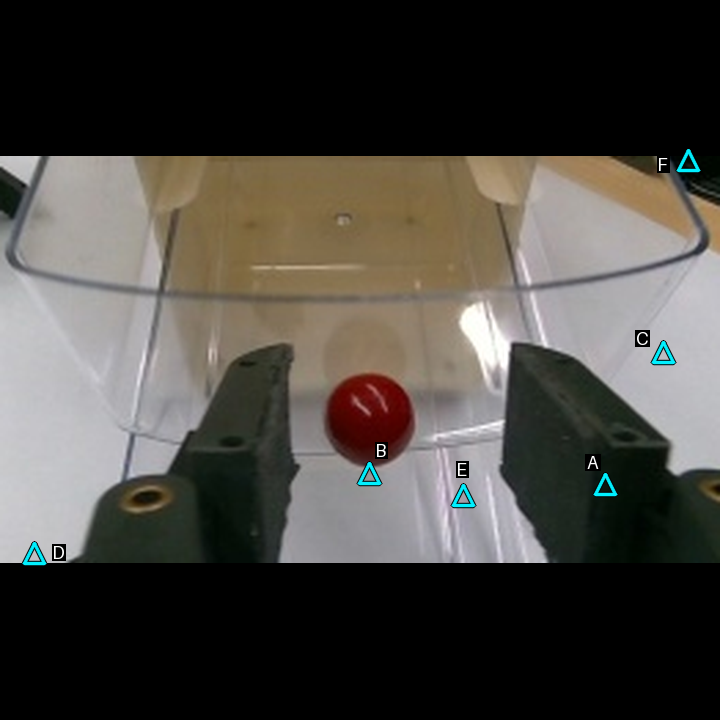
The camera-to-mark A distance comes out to 0.071m.
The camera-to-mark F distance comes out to 1.655m.
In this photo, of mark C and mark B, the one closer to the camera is mark B.
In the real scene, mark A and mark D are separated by 0.210m, point to point.
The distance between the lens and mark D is 0.212m.
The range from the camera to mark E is 0.234m.
